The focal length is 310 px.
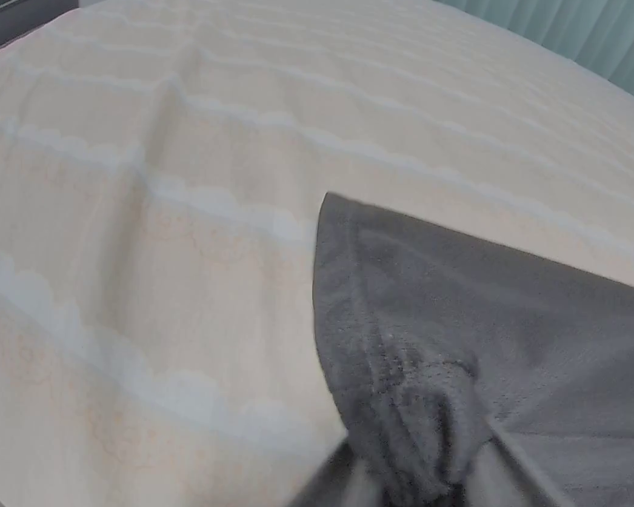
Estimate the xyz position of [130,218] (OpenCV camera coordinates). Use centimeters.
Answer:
(-8.2, -1.4, 13.5)

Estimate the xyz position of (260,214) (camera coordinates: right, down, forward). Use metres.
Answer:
(-0.025, -0.017, 0.145)

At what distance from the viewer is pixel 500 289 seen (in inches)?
4.75

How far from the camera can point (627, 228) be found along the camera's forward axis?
16.4cm

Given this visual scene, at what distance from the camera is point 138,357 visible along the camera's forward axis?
10.5 centimetres

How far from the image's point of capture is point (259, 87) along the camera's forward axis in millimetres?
223

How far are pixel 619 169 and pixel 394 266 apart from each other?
12.71 inches

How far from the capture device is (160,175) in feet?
0.512

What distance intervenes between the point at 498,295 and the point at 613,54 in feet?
5.658

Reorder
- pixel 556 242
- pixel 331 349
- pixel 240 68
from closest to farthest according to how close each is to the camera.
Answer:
pixel 331 349 < pixel 556 242 < pixel 240 68

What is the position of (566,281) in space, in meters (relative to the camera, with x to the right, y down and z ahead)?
(0.123, 0.015, 0.124)

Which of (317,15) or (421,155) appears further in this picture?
(317,15)

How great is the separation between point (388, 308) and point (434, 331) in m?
0.019

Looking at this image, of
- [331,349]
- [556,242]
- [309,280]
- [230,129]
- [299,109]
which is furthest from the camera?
[299,109]

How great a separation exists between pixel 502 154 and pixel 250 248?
19.3 cm

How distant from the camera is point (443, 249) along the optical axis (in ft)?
0.431

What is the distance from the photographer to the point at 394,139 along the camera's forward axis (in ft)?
0.640

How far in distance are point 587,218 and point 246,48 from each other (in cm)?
32.9

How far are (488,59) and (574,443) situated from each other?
519 millimetres

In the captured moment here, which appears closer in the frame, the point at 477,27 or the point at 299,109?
the point at 299,109

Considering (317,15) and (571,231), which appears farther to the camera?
(317,15)

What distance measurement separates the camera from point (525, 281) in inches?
4.87

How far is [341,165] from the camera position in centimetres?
17.2
